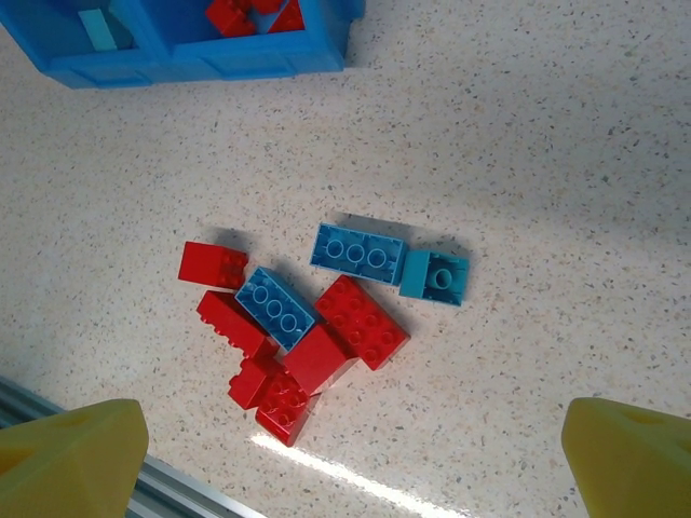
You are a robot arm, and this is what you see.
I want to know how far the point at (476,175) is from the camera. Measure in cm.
It's about 29.5 centimetres away.
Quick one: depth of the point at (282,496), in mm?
312 millimetres from the camera.
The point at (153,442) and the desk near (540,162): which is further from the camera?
The point at (153,442) is further.
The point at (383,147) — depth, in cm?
Roughly 32.3 centimetres from the viewpoint.
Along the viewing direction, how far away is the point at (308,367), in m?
Estimated at 0.286 metres.
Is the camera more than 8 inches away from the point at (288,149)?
yes
